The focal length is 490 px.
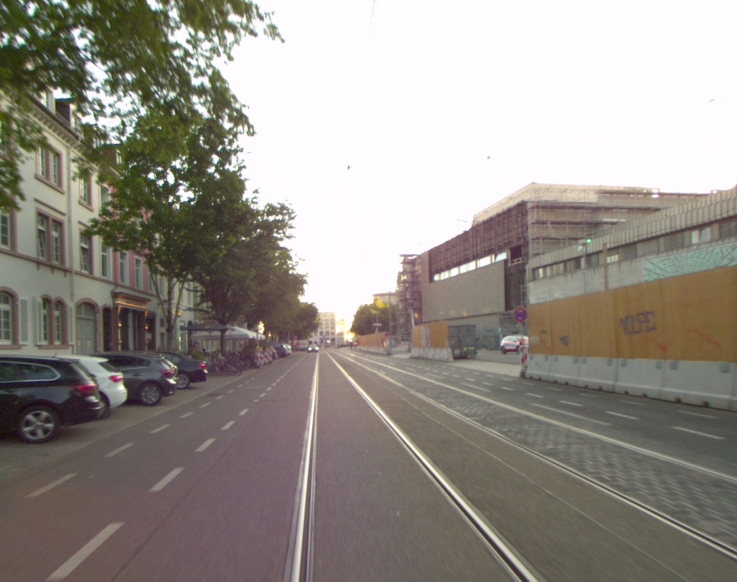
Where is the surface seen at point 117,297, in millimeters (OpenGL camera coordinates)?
(-13120, -366, -24395)

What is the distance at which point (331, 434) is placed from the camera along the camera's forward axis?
856 centimetres

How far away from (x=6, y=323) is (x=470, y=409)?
1578cm

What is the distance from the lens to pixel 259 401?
46.5ft

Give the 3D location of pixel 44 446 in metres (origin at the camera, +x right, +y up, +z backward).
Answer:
(-5.58, -2.64, -7.63)

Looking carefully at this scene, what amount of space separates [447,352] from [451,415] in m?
25.0

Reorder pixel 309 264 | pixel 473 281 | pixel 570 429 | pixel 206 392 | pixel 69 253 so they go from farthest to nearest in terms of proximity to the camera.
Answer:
1. pixel 473 281
2. pixel 309 264
3. pixel 69 253
4. pixel 206 392
5. pixel 570 429

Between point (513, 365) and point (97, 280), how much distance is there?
22409 mm

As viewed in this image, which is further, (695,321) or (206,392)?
(206,392)

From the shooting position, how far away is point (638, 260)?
4985 centimetres

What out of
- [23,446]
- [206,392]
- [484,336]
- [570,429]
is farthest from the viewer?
[484,336]

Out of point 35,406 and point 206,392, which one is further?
point 206,392

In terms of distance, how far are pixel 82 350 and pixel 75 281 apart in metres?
3.22

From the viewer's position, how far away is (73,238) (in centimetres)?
2050

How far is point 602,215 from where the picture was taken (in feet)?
231

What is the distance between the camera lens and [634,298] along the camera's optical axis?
13985 millimetres

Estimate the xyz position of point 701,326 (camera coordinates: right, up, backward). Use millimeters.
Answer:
(7273, -877, -11704)

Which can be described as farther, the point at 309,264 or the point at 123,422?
the point at 309,264

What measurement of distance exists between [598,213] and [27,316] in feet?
227

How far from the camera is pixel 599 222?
68.8 meters

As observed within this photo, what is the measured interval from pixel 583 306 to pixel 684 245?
35.2 metres

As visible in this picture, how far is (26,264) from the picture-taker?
16924 mm

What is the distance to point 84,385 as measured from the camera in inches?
320
